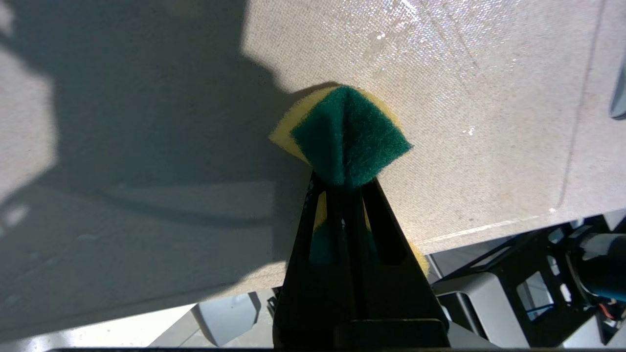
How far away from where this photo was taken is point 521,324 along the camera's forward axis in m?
0.423

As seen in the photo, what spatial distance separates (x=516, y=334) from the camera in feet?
1.374

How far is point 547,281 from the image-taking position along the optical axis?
447 millimetres

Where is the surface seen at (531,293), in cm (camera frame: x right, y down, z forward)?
(30.3, 15.5, 43.6)

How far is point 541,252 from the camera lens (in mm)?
449

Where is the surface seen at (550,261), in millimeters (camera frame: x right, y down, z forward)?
(343, 115, 453)

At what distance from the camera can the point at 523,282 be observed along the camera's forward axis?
433 millimetres

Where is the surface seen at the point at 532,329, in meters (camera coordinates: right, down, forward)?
(0.301, 0.203, 0.429)

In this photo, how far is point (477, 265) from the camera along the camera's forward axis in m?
0.443

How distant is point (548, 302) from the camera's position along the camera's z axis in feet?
1.456

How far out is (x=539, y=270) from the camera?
0.445 m

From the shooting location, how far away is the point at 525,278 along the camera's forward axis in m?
0.435
